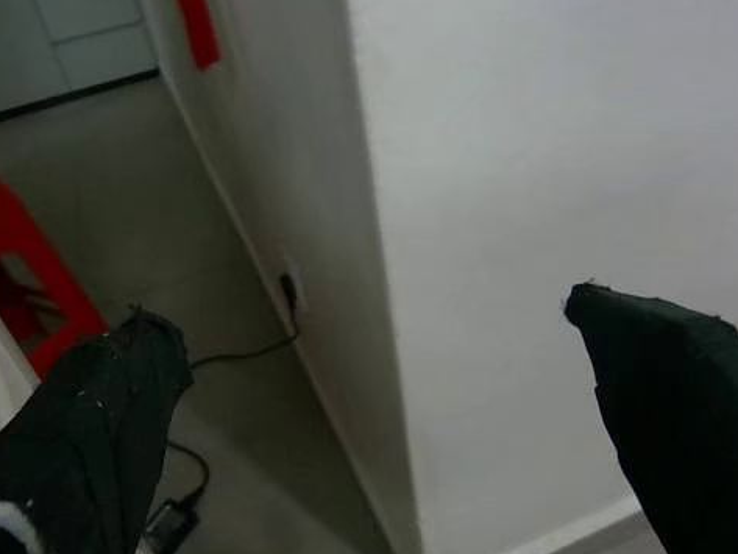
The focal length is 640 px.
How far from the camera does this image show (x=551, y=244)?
1.652 ft

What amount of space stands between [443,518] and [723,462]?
2.104ft

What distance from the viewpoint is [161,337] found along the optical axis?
9.5cm

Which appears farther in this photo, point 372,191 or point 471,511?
point 471,511

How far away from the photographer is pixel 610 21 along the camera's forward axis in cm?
41.7

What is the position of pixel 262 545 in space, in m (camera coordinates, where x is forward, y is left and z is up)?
(0.897, 0.148, -0.373)

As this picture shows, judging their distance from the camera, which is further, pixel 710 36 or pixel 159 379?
pixel 710 36

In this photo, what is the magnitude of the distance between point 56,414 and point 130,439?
0.012 metres

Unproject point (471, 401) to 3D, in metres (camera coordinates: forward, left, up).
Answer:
(0.572, -0.090, -0.109)

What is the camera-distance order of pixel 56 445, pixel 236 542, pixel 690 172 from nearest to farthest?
1. pixel 56 445
2. pixel 690 172
3. pixel 236 542

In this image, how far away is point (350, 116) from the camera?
40.1cm

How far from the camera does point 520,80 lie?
412mm

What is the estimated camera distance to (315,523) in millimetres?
912

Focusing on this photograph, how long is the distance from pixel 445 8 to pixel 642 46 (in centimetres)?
16.0

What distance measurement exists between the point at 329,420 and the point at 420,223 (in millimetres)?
615

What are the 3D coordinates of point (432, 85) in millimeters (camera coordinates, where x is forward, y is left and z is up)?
(387, -38, 116)

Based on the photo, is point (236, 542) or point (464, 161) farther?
point (236, 542)

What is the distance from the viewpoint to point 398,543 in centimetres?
82.2

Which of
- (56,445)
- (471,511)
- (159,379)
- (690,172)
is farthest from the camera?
(471,511)

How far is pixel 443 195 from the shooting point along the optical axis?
1.430 feet

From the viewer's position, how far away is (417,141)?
1.325ft

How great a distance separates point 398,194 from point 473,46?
10.2 centimetres

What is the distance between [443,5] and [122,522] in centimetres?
34.7
